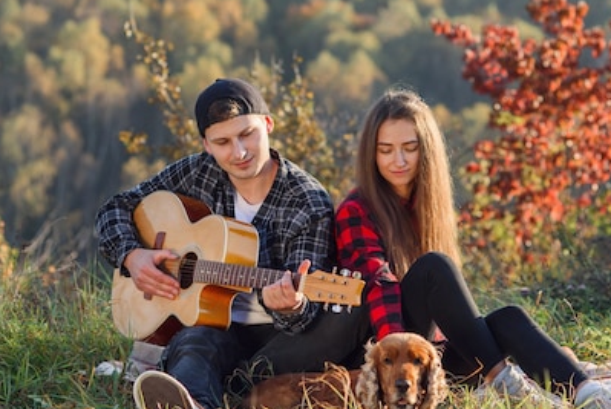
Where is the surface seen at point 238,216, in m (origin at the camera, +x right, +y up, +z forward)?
(-0.24, -0.04, 4.42)

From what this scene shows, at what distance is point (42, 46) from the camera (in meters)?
37.4

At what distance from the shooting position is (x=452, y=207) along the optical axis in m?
4.43

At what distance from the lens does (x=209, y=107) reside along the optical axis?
423cm

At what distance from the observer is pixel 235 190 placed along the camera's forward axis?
4476mm

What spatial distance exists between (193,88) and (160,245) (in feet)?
95.2

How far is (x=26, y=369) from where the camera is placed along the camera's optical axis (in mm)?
4239

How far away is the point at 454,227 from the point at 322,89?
28889 mm

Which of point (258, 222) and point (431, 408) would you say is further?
point (258, 222)

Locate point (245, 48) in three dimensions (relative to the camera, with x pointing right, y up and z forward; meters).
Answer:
(-1.81, 4.74, 37.65)

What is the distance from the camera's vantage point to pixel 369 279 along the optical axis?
4.11 metres

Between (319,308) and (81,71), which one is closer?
(319,308)

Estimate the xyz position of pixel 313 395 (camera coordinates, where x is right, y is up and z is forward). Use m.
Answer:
(0.02, -0.59, 3.83)

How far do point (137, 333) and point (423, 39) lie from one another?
33.0 meters

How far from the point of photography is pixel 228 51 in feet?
119

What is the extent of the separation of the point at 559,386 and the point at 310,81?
761 cm

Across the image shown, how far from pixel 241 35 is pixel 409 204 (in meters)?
33.8

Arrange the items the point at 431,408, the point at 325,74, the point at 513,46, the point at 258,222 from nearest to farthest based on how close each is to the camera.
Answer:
1. the point at 431,408
2. the point at 258,222
3. the point at 513,46
4. the point at 325,74

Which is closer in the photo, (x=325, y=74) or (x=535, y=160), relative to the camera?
(x=535, y=160)

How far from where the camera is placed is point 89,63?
36062mm

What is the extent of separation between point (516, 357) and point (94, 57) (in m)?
33.2

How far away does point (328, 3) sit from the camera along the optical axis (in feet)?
127

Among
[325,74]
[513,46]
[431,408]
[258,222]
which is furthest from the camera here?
[325,74]
